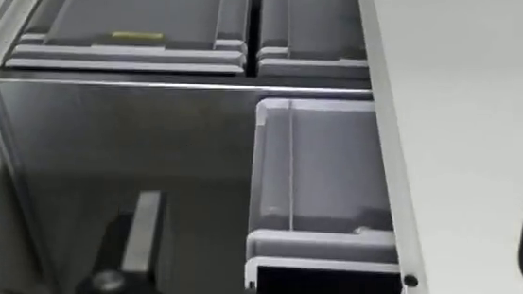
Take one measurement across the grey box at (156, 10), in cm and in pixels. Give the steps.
Physical size ≈ 39.0 cm
Endpoints: (37, 7), (247, 13)
Apparent size = √((247 - 37)² + (13 - 7)²) = 210 px
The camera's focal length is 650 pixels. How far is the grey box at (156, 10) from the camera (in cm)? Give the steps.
Depth = focal length × physical size / apparent size = 650 × 39.0 / 210 = 120.7 cm
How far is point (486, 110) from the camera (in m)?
0.868
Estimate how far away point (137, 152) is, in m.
1.105
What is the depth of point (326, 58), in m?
1.071
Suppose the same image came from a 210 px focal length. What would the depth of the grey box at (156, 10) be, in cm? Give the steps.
Depth = focal length × physical size / apparent size = 210 × 39.0 / 210 = 39.0 cm
